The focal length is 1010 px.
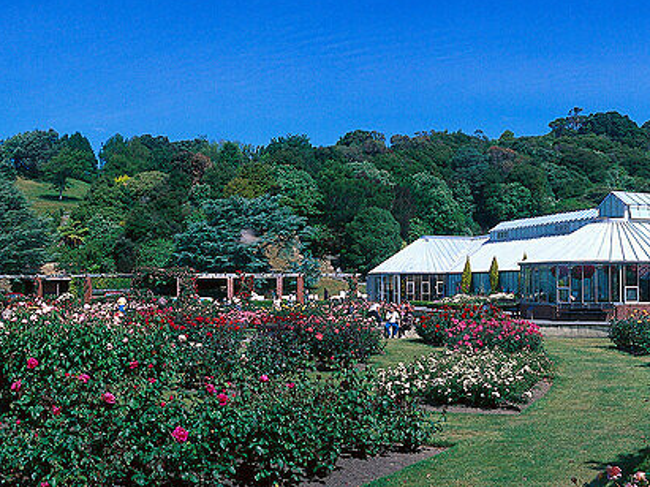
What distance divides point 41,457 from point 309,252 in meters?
61.9

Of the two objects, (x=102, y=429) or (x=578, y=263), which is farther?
(x=578, y=263)

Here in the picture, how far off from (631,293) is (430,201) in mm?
44332

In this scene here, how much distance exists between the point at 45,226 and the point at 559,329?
38.9 metres

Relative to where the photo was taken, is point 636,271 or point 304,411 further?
point 636,271

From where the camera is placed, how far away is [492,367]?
13.1 metres

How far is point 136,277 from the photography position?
41.5m

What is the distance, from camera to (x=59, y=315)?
11.8m

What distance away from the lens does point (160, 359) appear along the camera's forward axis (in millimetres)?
11448

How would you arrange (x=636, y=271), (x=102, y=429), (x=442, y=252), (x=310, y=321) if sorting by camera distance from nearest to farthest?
(x=102, y=429), (x=310, y=321), (x=636, y=271), (x=442, y=252)

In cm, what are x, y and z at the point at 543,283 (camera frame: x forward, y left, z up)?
(3592, -794, -146)

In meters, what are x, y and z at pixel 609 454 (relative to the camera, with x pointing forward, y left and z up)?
(9.28, -2.71, -2.02)

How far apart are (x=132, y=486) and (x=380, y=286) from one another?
139 ft

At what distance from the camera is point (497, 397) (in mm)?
12566

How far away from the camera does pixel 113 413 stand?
24.0 ft

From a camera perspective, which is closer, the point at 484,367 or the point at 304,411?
the point at 304,411

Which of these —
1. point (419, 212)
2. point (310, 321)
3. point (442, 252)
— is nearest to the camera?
point (310, 321)

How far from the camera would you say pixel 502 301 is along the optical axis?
114 ft

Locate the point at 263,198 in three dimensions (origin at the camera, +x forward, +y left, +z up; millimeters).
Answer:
(55541, 3161, 2393)

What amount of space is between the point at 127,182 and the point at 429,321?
2430 inches

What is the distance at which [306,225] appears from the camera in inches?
2562

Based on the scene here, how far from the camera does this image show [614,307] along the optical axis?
3221 cm

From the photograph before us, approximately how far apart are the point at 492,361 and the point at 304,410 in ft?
18.6
